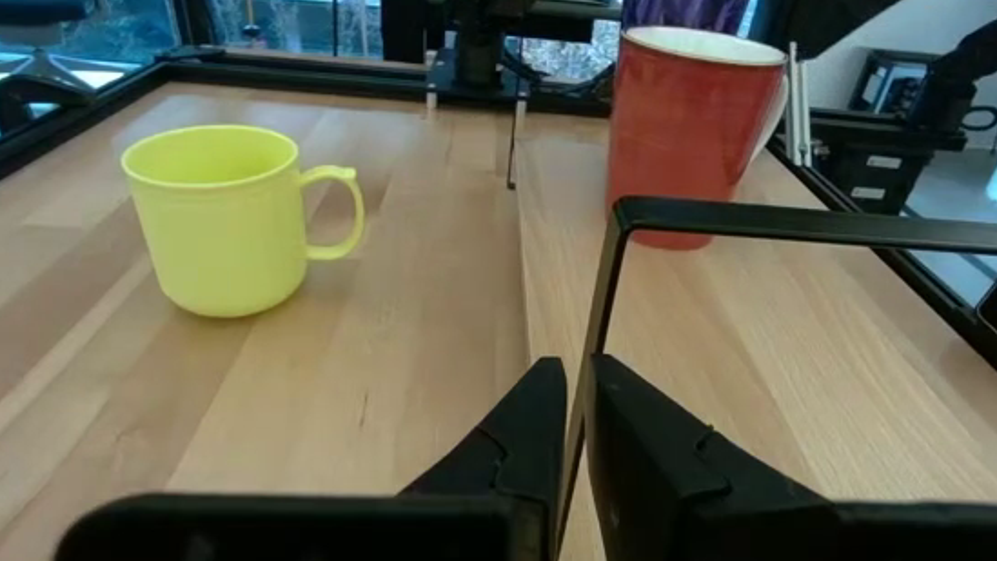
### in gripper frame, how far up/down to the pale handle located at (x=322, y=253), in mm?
Go 62 mm down.

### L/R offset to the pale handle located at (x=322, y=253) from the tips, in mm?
About 145 mm to the left.

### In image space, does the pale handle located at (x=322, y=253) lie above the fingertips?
Yes.

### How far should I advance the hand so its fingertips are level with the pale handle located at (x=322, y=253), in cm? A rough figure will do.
The pale handle located at (x=322, y=253): 28 cm.

